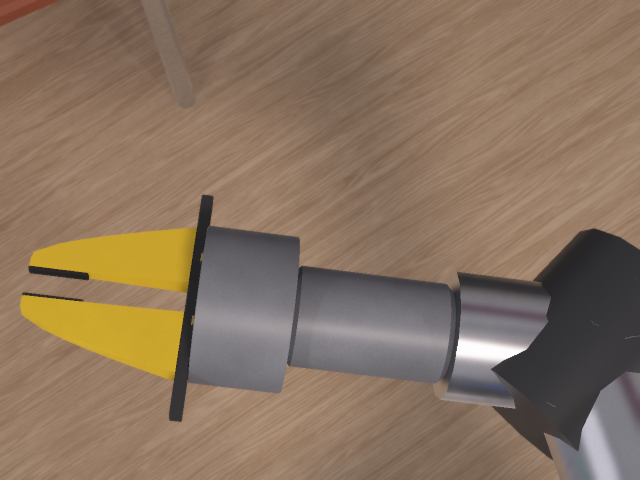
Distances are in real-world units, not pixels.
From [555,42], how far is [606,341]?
1158 millimetres

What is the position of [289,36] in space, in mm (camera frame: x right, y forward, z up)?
(-44, 1605, 295)

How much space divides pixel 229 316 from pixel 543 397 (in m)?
0.148

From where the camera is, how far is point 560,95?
62.30 inches

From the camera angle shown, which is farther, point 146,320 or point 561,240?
point 561,240

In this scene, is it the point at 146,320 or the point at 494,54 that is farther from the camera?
the point at 494,54

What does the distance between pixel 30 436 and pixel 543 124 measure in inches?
32.56

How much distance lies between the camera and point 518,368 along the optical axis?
20.25 inches

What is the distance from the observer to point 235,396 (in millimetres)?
1479

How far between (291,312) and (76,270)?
0.365 feet

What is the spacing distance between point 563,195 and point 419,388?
340mm

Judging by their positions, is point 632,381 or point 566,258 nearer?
point 632,381

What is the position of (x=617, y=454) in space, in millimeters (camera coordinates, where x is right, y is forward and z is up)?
(134, 498, -97)

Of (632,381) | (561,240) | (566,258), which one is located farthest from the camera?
(561,240)

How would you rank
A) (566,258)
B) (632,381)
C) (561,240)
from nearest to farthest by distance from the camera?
(632,381) < (566,258) < (561,240)

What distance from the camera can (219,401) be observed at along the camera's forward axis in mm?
1478

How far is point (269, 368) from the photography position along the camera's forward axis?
0.511m

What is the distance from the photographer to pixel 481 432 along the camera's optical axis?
57.77 inches

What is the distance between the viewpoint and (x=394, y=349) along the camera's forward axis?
523mm

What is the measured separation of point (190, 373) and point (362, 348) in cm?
8.2

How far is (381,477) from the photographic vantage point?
145.3 cm

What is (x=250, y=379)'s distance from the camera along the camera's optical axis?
1.699 ft

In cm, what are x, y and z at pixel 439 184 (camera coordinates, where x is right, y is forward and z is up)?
(16.8, 155.0, 7.8)
